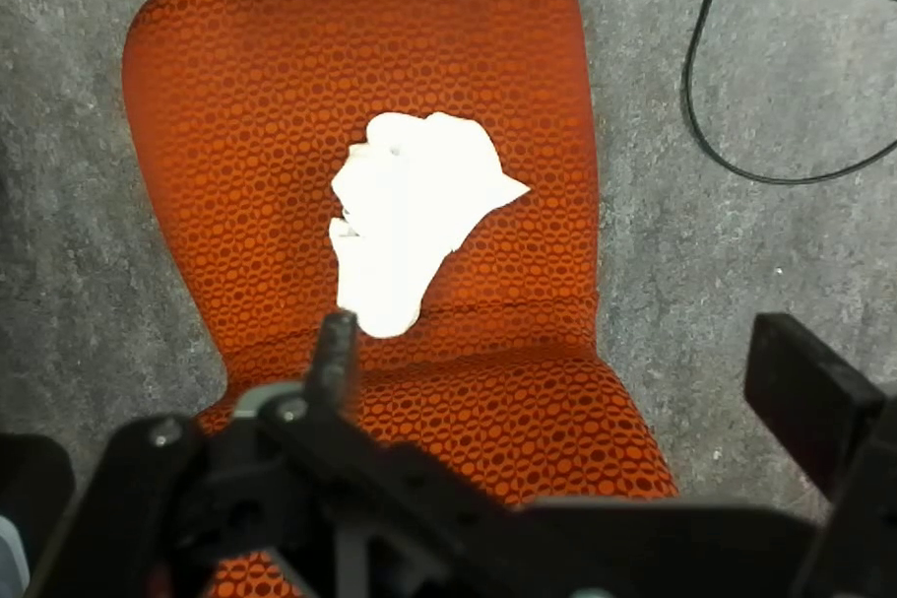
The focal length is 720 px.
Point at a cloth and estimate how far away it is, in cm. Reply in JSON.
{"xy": [422, 180], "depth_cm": 75.6}
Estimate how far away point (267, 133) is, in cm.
79.4
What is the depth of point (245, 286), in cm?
87.9
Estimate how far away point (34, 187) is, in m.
1.446
